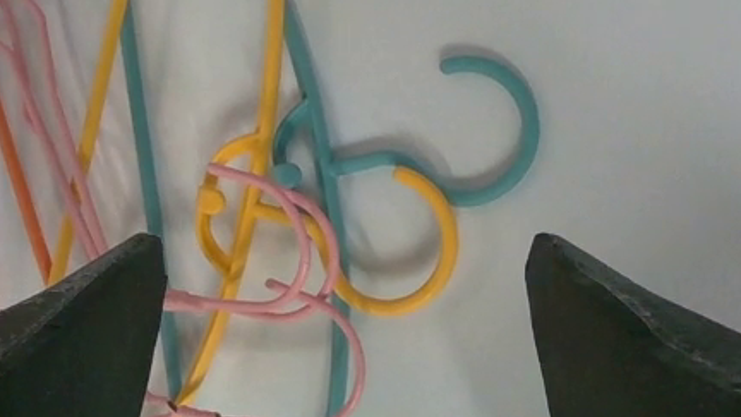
1. If the teal hook @ [530, 120] were nudged slightly to the left from the camera's view, would the teal hook @ [530, 120] and the pink hook @ [361, 364] end up further apart or closer together?
closer together
2. Moving the center of a region of interest from the pink hook @ [361, 364] over to the teal hook @ [530, 120], is the horizontal move to the left or right?
right
